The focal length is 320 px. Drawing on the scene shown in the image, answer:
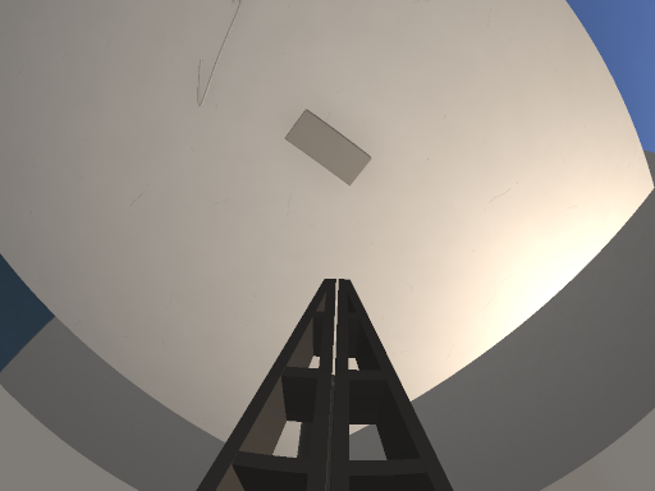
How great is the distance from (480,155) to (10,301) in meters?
1.923

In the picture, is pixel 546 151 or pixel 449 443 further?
pixel 449 443

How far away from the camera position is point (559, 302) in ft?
4.483

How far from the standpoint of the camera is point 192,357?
524 mm

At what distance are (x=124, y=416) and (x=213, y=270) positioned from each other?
7.989ft

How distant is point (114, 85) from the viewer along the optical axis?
0.338m

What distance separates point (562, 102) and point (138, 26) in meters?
0.584

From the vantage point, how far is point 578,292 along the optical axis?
1.340 metres

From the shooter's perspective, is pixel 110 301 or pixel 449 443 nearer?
pixel 110 301

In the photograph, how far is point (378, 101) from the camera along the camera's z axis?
0.349m

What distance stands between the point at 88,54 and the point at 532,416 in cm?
280.1

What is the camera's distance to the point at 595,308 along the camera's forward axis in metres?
1.385

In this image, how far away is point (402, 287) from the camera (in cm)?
44.8

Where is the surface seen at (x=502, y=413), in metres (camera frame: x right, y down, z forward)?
(1.178, 1.134, 1.734)

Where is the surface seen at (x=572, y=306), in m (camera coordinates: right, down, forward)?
(1.340, 0.332, 1.376)

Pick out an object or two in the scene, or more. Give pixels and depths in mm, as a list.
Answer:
- block (328, 147): 347 mm

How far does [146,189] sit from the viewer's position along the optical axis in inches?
15.75
